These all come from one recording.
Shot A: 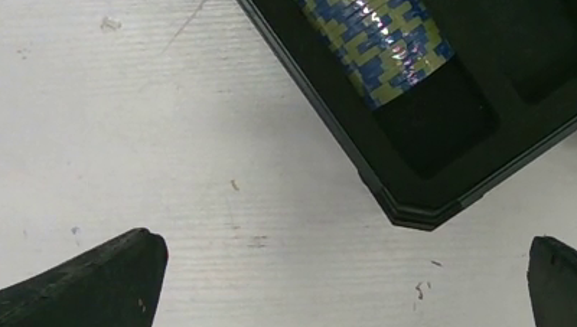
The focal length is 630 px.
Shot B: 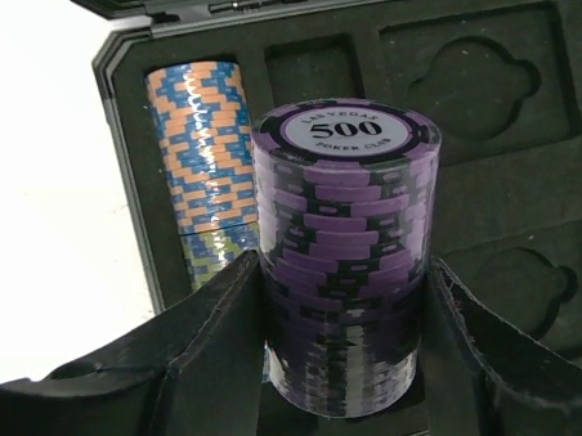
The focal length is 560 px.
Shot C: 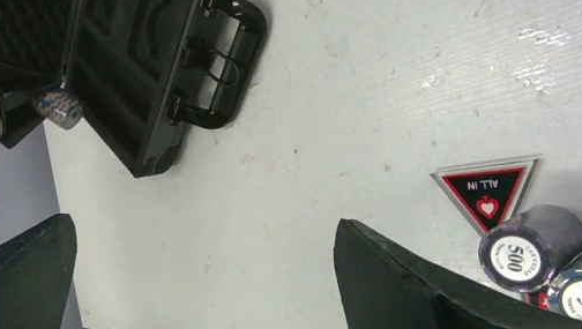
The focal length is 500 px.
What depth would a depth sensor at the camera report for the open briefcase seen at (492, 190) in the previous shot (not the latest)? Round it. 0.25 m.
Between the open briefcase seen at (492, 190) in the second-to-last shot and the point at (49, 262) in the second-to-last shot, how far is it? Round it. 0.22 m.
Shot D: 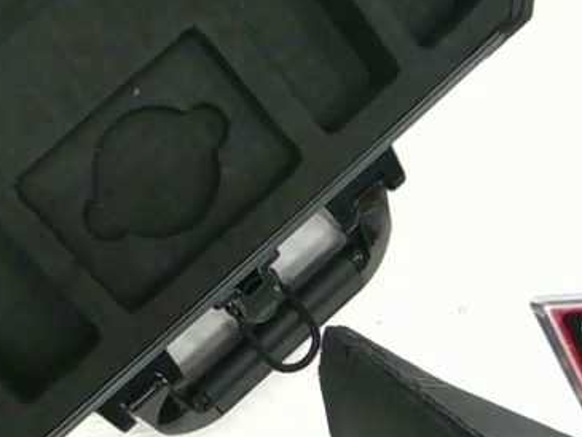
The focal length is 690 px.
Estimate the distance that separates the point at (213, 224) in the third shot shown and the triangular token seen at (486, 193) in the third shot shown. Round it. 0.30 m.
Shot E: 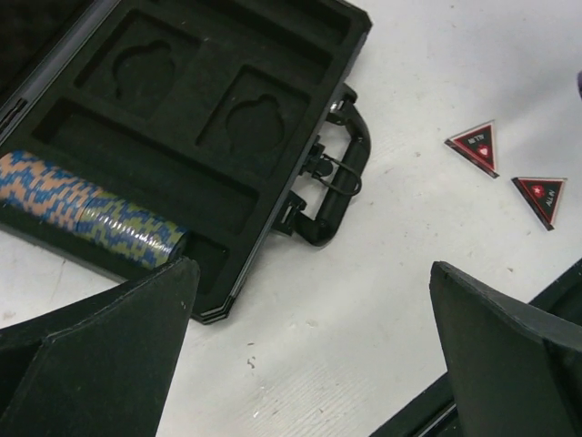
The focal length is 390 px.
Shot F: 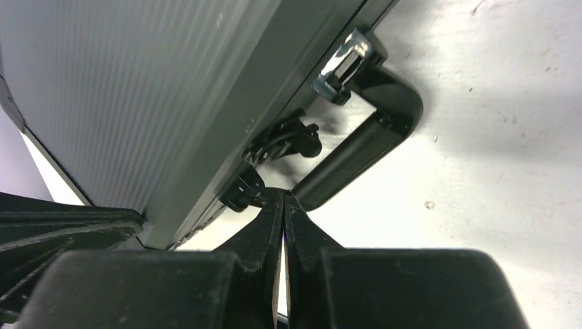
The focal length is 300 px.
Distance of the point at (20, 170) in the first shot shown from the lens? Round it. 0.31 m.
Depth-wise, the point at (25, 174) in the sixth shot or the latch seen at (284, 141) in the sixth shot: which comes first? The latch seen at (284, 141) in the sixth shot.
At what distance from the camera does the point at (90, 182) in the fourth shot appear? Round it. 0.26 m.
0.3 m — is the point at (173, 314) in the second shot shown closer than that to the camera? Yes.
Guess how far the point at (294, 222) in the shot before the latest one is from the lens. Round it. 0.33 m.
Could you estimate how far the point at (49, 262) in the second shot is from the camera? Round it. 0.29 m.
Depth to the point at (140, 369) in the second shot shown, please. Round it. 0.08 m.
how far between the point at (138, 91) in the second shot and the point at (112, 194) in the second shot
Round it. 0.07 m.
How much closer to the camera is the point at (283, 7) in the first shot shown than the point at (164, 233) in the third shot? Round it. 0.39 m.
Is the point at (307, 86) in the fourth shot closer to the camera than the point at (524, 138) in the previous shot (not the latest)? Yes.
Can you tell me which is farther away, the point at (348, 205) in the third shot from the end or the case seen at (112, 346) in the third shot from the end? The point at (348, 205) in the third shot from the end.
